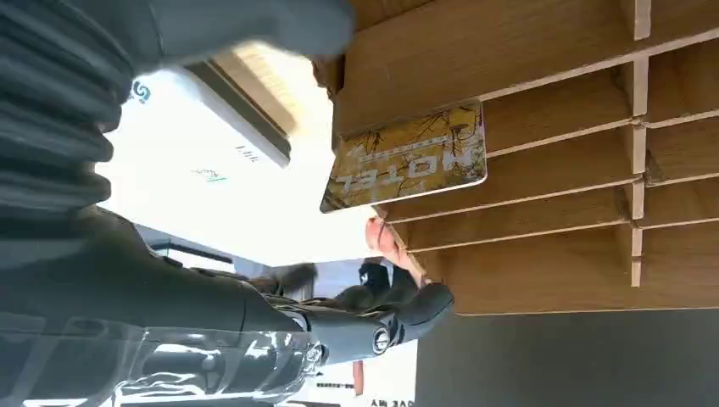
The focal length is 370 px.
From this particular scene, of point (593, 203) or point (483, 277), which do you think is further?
point (483, 277)

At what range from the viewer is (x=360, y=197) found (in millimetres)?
117

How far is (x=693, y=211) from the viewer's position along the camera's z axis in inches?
5.62

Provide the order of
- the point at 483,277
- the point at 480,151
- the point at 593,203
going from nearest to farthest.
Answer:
the point at 480,151, the point at 593,203, the point at 483,277

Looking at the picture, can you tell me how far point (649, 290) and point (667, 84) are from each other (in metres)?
0.114

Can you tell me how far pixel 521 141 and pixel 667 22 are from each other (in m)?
0.050

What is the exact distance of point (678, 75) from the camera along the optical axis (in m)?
0.117

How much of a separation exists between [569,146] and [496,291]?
9.9 centimetres

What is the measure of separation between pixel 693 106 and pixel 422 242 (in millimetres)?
118

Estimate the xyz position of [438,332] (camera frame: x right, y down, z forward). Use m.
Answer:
(0.062, 0.100, 0.288)

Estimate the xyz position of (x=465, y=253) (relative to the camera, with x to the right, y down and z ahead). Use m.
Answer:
(0.067, 0.030, 0.233)

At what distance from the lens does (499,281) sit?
0.216 metres

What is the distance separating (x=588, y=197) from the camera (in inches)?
6.41

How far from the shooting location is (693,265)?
178 millimetres

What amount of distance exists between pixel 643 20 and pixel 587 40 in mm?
14

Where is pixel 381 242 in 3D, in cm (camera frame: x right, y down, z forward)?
(2.9, 4.8, 48.8)

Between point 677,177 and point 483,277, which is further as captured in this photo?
point 483,277

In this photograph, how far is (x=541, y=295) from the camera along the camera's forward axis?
0.204 metres

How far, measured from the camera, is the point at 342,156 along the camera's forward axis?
0.138 metres

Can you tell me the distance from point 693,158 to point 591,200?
39 millimetres

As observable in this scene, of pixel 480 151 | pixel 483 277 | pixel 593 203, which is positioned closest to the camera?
pixel 480 151

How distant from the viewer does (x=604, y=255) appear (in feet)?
0.645
